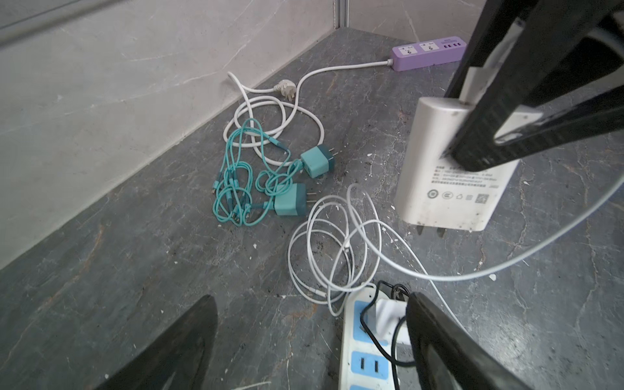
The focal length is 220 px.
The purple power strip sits 494 mm from the camera.
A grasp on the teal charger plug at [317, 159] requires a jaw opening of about 50 mm.
